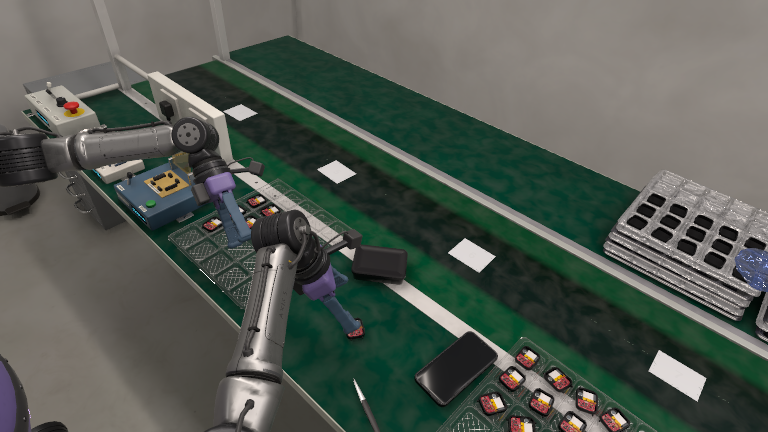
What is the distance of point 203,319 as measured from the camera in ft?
5.872

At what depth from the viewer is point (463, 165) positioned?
136.7 cm

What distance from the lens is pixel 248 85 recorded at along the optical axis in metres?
1.675

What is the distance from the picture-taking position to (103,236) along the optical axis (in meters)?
2.093

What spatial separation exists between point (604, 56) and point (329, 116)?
4.234 feet

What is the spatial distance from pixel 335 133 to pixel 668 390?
1084mm

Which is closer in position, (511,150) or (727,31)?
(511,150)

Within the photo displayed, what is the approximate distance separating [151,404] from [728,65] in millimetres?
2393

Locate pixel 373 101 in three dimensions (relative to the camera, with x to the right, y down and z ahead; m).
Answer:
(-0.037, -0.407, 1.638)

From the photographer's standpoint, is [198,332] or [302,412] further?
[198,332]

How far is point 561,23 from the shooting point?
6.774ft

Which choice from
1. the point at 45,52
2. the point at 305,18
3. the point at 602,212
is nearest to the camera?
the point at 602,212

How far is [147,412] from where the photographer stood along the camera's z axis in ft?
4.941

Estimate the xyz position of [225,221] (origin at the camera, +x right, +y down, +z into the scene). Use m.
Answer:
(-0.317, 0.011, 0.919)

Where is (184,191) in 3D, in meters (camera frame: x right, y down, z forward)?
(-0.488, -0.060, 1.127)

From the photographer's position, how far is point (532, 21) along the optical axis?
7.046 feet

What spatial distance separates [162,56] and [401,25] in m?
1.401

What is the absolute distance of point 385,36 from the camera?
278.6cm

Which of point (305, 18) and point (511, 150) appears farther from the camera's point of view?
point (305, 18)

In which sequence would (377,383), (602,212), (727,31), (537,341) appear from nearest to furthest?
(377,383) → (537,341) → (602,212) → (727,31)

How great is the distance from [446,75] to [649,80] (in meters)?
1.047

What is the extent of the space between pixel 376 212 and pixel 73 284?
1.458 m

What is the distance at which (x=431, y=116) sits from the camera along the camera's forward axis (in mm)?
1581
